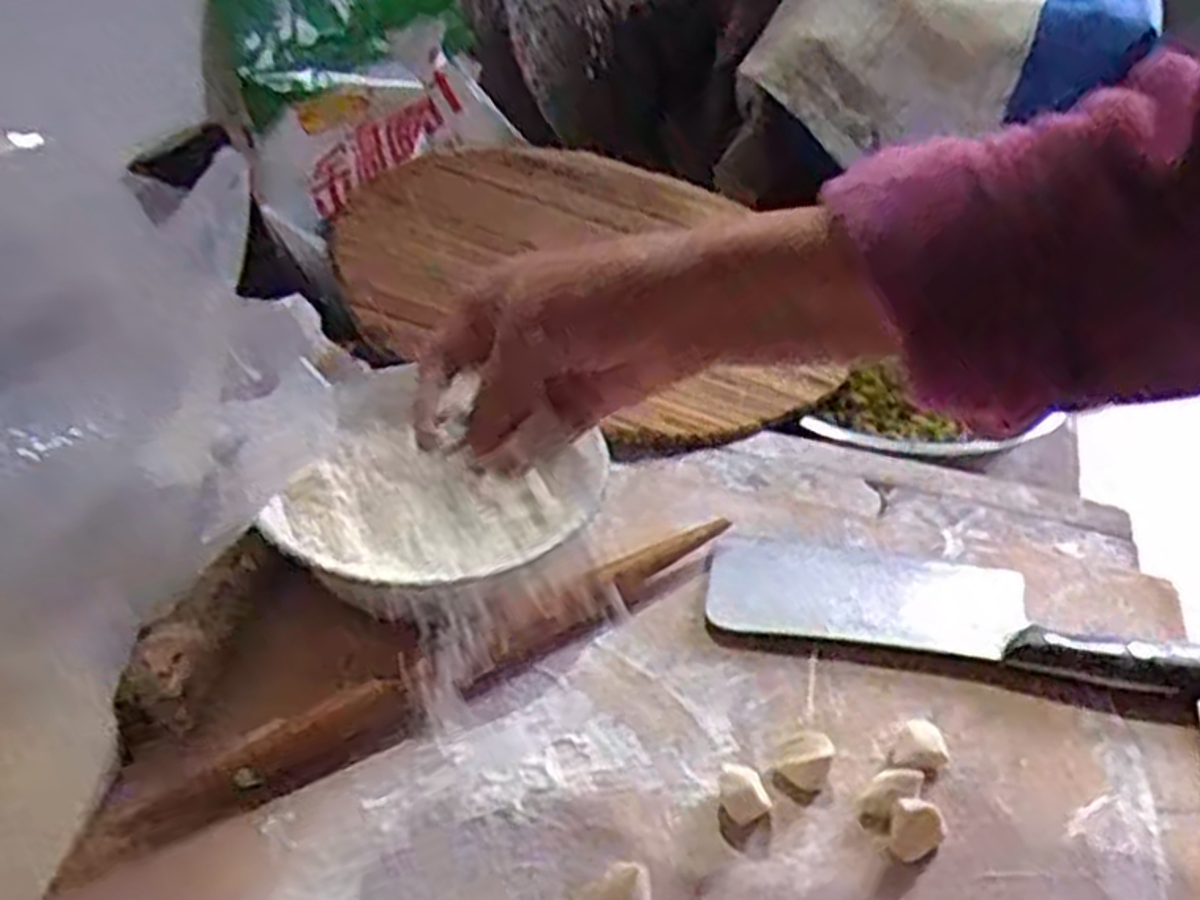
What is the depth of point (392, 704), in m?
0.53
